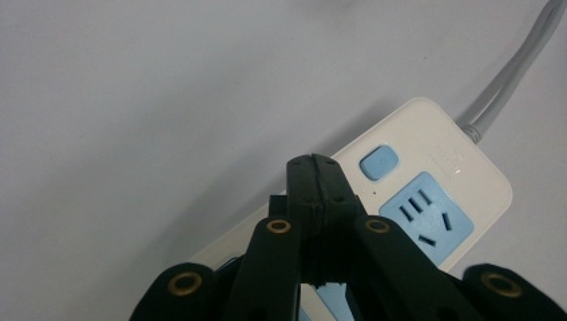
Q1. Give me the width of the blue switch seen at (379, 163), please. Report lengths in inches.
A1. About 0.5 in.

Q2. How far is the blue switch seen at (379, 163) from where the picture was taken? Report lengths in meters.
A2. Somewhere near 0.135 m.

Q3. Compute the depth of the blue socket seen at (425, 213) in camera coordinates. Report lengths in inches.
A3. 5.1 in or so.

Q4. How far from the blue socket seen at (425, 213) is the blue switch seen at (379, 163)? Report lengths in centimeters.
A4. About 3.0 cm, straight-line.

